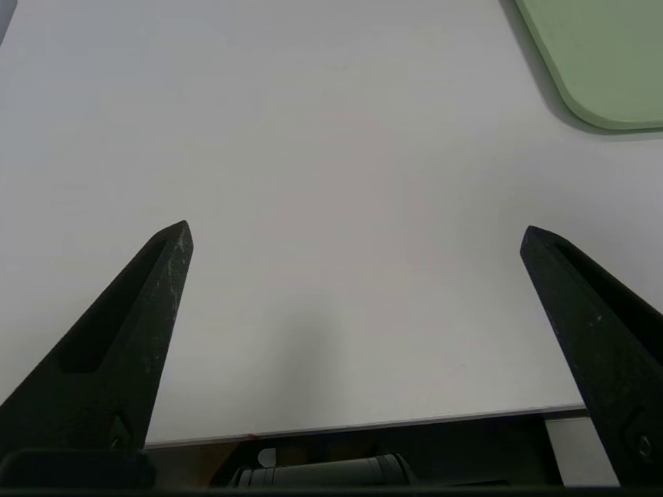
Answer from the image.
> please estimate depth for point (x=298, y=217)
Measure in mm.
The distance between the lens and point (x=298, y=217) is 272 millimeters.
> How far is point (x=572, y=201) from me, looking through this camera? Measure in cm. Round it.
Along the camera's viewing axis, point (x=572, y=201) is 28 centimeters out.
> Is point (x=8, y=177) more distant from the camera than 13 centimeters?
Yes
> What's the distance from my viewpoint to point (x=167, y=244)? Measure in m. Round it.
The estimated depth of point (x=167, y=244) from the camera is 0.11 meters.
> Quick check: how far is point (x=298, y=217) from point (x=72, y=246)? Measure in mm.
Between point (x=298, y=217) and point (x=72, y=246), the distance is 136 millimeters.
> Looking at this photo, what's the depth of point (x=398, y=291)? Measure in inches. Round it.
The z-distance from the camera to point (x=398, y=291) is 10 inches.
